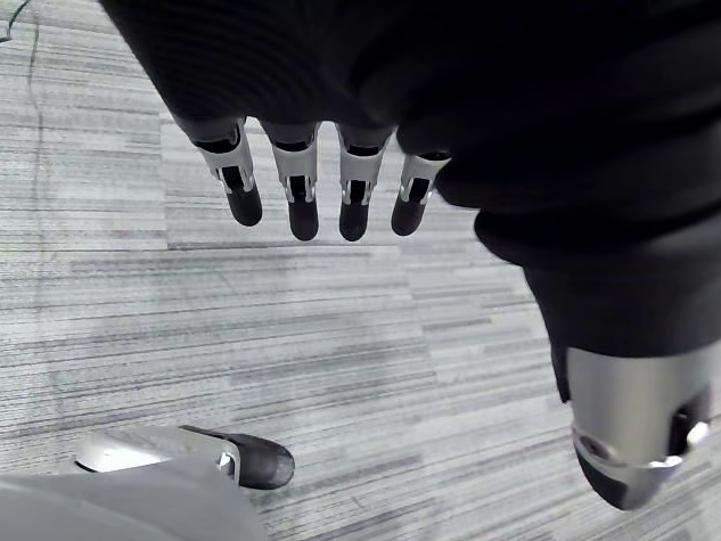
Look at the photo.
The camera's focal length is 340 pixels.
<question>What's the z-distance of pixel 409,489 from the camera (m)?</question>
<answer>About 0.555 m from the camera.</answer>
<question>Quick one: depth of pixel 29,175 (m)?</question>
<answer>Depth: 0.578 m.</answer>
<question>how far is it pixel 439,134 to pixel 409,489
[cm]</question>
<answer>~63.0 cm</answer>
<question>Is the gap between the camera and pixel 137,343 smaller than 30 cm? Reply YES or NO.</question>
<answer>NO</answer>
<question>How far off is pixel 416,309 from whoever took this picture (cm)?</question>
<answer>It's 69.6 cm away.</answer>
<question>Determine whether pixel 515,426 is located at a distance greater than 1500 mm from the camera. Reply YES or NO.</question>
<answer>NO</answer>
